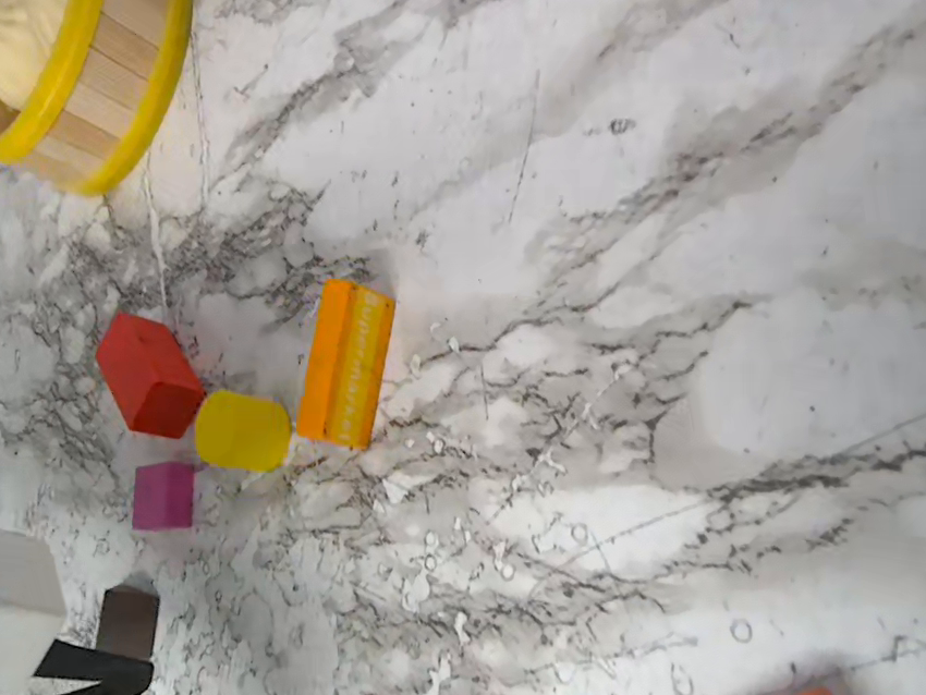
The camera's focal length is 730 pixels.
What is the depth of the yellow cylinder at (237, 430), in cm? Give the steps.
True span ≈ 4.0 cm
Edges: (195, 424), (289, 439)
Apparent span = sqrt((289 - 195)^2 + (439 - 424)^2) = 95 px
Distance from the camera = focal length * true span / apparent span = 730 * 4.0 / 95 = 30.7 cm
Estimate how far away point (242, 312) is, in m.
0.36
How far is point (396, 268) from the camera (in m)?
0.30
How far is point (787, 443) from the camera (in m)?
0.20
